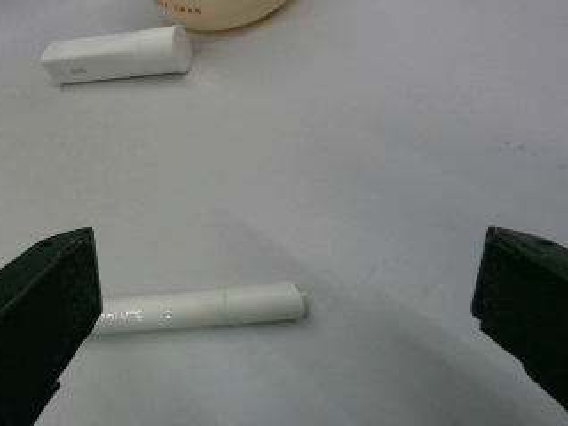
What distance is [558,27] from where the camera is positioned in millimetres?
199

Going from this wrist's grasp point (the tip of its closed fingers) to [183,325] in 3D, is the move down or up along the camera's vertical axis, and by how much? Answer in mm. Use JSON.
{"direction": "down", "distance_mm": 32}

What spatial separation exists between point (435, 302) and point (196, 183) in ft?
0.359

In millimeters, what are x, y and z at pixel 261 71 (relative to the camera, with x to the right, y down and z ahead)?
(-13, -78, 212)

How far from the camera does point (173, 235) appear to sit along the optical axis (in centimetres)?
16.2

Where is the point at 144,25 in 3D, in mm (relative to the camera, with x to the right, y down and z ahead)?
(-96, -128, 255)

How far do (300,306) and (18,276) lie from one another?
0.087 metres

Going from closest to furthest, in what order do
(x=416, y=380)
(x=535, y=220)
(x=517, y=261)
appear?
(x=517, y=261) → (x=416, y=380) → (x=535, y=220)

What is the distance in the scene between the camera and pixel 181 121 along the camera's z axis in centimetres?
19.9

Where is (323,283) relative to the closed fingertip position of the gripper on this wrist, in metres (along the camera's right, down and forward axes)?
(0.016, 0.017, 0.030)

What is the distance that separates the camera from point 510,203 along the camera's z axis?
151 millimetres

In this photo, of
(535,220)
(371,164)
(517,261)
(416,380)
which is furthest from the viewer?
(371,164)

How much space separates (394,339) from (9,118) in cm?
24.7

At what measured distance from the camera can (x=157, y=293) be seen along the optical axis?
0.486ft

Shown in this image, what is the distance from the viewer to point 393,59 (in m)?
0.203

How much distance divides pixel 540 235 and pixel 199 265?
125 mm

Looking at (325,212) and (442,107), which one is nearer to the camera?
(325,212)

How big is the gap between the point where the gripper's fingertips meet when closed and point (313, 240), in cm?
4.2

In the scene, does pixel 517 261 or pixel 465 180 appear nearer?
pixel 517 261

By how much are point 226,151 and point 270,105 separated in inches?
1.39

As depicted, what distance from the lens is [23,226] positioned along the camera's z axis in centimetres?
17.4

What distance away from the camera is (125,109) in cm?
21.1

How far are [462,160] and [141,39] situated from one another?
0.174 meters

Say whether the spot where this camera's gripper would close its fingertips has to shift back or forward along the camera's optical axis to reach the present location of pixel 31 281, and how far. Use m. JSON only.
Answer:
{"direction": "back", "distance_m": 0.049}

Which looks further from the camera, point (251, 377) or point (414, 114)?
point (414, 114)

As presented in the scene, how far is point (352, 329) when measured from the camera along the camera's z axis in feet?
0.436

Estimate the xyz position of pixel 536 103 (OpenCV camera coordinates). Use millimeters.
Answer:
(108, -47, 176)
